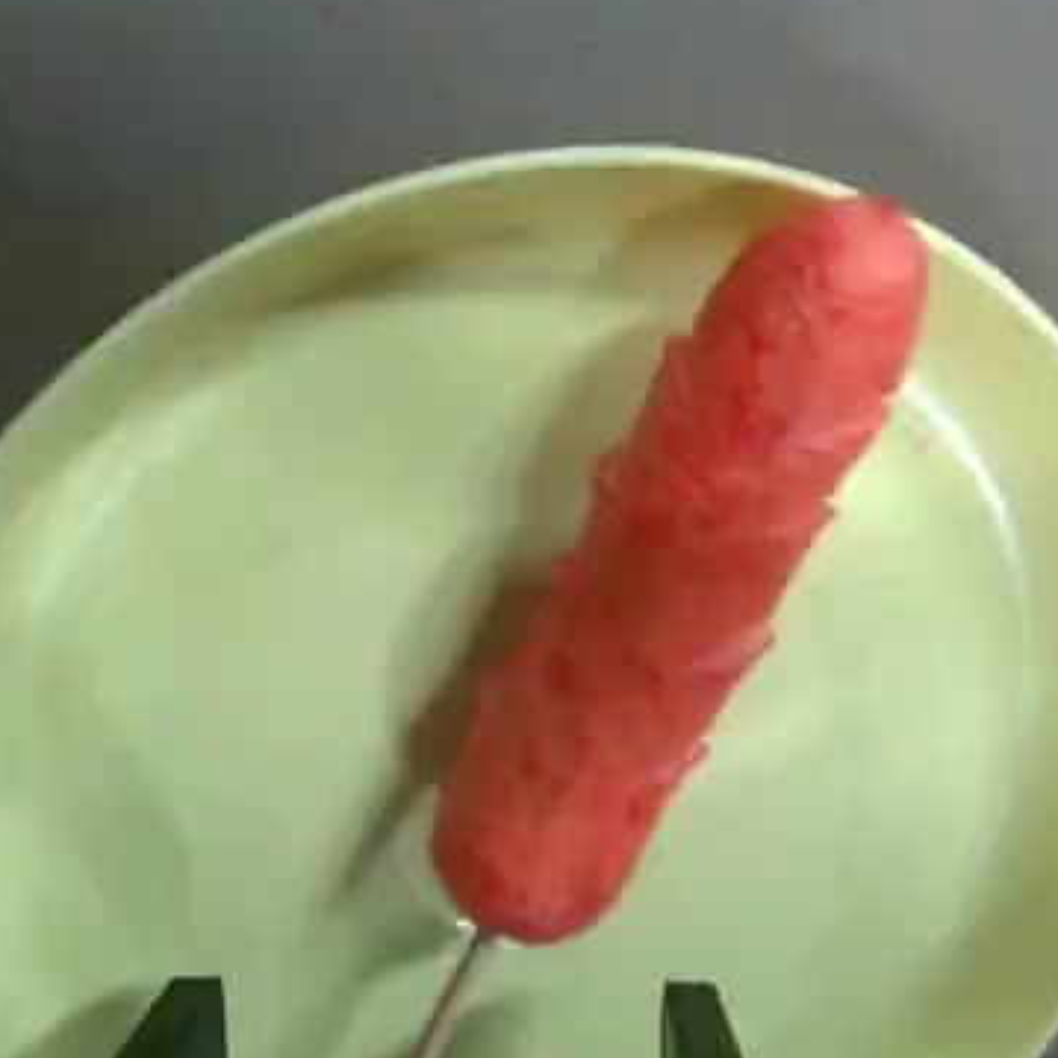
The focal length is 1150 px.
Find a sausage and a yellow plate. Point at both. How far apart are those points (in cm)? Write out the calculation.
Sausage: pixel (699, 567), depth ≈ 12.1 cm
Yellow plate: pixel (151, 758), depth ≈ 14.5 cm
Difference across the image ≈ 6.9 cm
Depth difference = 14.5 − 12.1 = 2.4 cm
Total distance = √(difference across the image² + depth difference²) = √(6.9² + 2.4²) = 7.3 cm
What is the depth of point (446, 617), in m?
0.15
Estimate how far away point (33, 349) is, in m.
0.13
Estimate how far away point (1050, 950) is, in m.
0.17
